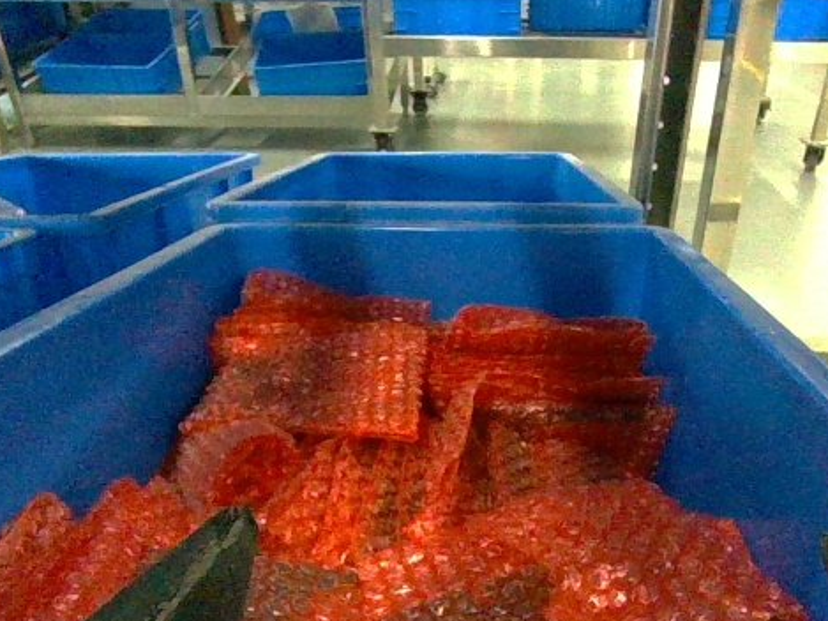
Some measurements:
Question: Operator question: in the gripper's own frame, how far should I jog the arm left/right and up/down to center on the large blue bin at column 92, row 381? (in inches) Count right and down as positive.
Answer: (-7.9, 4.5)

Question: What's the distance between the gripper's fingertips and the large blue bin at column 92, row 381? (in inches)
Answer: 12.7

